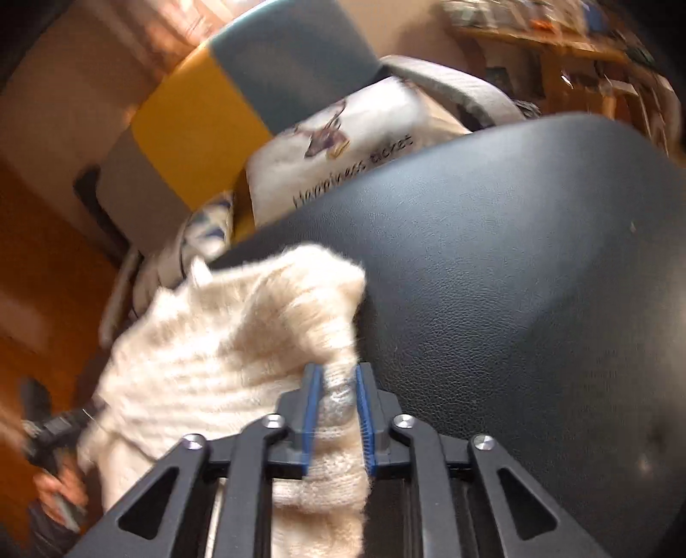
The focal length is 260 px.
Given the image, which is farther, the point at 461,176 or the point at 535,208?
the point at 461,176

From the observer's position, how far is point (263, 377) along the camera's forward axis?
5.78 inches

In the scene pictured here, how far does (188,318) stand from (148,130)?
0.782 m

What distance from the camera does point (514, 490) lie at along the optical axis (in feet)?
0.152

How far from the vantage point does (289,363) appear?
0.443 feet

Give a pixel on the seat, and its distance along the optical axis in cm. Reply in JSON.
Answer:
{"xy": [515, 279], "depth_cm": 12.2}

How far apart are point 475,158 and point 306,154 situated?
0.406 m

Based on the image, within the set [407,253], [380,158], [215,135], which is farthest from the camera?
[215,135]

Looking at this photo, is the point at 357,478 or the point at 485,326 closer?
the point at 357,478

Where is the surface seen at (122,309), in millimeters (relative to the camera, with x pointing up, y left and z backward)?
(-34, 789, -738)

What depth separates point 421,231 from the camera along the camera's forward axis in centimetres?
16.9

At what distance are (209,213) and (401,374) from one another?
733 mm

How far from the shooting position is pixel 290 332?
0.129 m

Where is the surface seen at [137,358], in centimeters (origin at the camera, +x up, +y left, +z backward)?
(-7.7, 26.3, -27.1)

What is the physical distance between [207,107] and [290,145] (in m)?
0.332

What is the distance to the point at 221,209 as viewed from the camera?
27.12 inches

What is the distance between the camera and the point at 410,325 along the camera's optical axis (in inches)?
5.60

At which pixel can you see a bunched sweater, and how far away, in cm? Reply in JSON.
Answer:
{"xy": [215, 356], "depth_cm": 18.3}

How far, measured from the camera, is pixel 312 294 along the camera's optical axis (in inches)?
5.05
